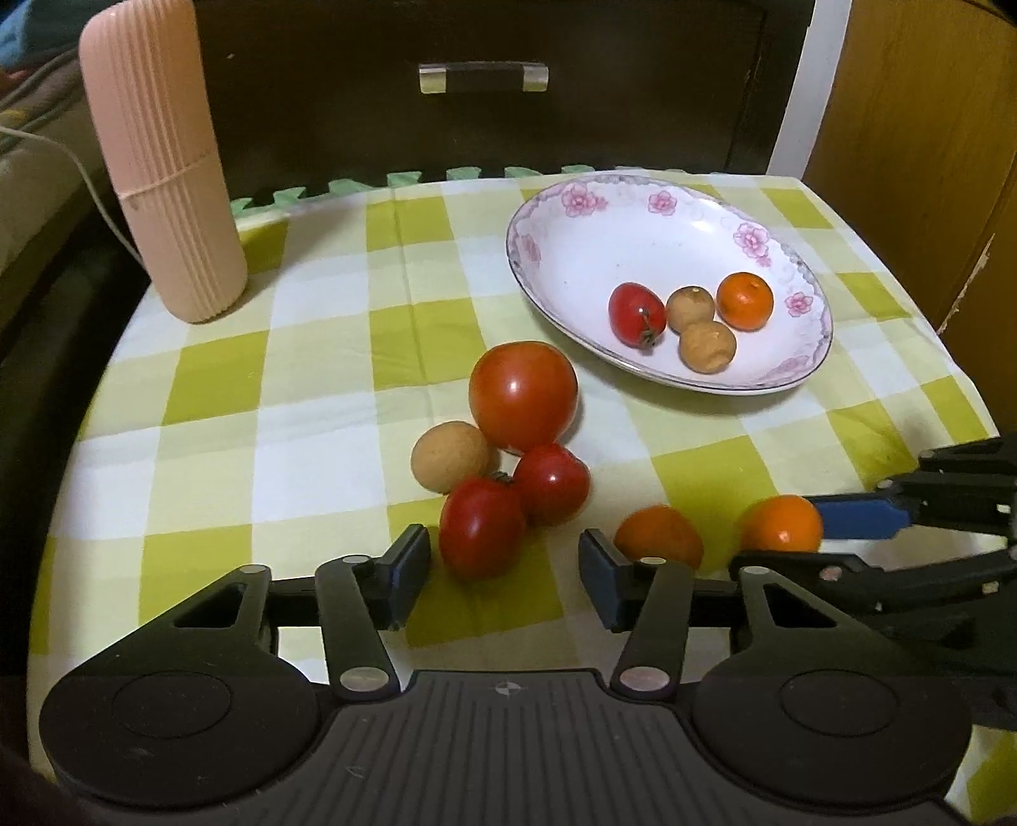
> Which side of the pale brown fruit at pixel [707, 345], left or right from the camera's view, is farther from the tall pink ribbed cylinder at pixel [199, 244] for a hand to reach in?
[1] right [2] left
1
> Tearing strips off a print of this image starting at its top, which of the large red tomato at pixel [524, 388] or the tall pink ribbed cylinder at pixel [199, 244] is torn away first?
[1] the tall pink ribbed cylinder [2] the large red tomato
1
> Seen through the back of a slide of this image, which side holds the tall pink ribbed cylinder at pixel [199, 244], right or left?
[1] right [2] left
1
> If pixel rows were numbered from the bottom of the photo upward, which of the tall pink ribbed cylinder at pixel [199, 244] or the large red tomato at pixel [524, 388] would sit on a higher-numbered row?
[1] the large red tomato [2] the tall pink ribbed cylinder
2
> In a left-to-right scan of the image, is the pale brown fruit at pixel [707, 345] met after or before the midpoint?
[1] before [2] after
2
